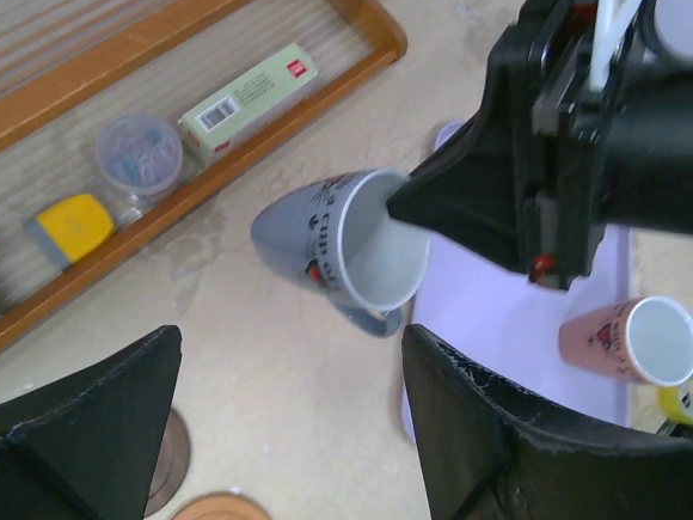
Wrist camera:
- Tool tip moves 2 cm along its heading. Still short of the orange coaster at <224, 515> afterwards?
A) Yes
B) No
- B
- Is the target, the orange coaster at <224, 515>, left or right of where the fingers are?
A) right
B) left
- B
